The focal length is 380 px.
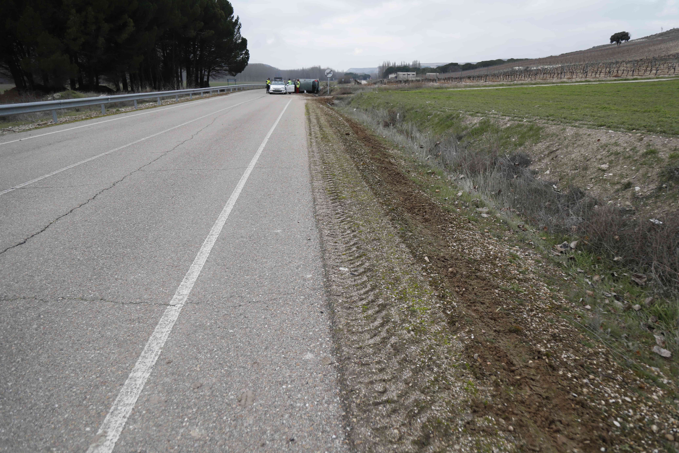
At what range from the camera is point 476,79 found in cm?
5709

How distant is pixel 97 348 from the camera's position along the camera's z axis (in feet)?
9.59

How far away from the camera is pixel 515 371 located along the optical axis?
281 centimetres

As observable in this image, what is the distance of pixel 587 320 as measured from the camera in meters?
3.44

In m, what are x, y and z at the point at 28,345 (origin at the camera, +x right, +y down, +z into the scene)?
(-2.42, 0.93, 2.94)

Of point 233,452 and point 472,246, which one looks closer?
point 233,452

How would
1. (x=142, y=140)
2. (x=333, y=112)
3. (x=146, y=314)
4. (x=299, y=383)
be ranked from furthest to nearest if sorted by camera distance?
(x=333, y=112)
(x=142, y=140)
(x=146, y=314)
(x=299, y=383)

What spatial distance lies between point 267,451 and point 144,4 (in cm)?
3782

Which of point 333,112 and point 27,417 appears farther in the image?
point 333,112

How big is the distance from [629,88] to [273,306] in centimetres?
2187

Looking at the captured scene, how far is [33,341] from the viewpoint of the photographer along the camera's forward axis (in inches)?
117

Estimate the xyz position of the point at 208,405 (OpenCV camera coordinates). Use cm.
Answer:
(-85, 116, 244)

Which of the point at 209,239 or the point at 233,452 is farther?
the point at 209,239

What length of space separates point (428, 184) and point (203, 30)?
5280 centimetres

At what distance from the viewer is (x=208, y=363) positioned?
2.78m

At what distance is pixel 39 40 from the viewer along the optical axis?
76.2 ft

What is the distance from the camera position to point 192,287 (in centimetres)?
373

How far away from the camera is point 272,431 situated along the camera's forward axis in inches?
89.5

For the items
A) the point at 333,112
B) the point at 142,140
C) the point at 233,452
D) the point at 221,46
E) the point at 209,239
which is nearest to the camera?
the point at 233,452

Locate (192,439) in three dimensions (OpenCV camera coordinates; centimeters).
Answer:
(-87, 126, 222)

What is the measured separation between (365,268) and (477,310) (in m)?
1.23

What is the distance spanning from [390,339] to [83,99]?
19.3 meters

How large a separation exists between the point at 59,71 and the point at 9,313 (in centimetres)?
2886
